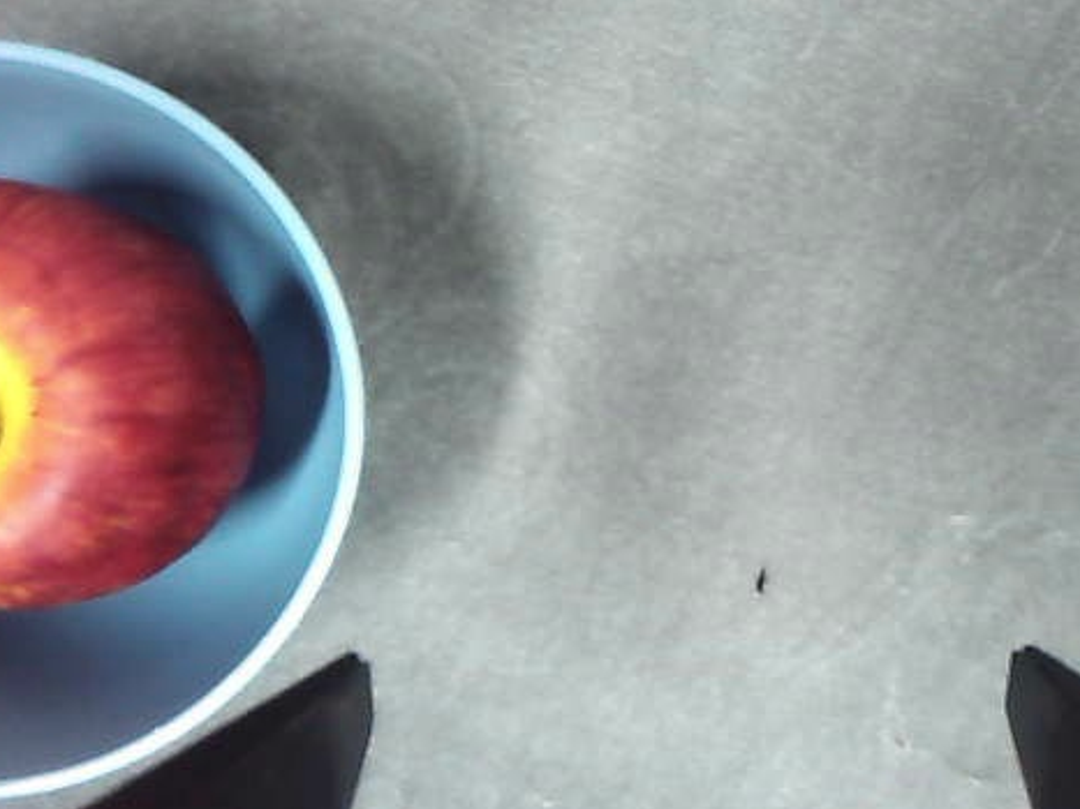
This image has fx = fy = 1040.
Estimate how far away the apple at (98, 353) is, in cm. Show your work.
Real size ~ 6.4 cm
Edges: (98, 204), (98, 595)
Size in the image = 595 - 204 = 391 px
Depth = focal length * real size / size in the image = 1040 * 6.4 / 391 = 17.0 cm
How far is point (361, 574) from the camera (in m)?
0.227
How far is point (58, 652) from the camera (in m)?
0.202
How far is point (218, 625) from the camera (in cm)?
20.2
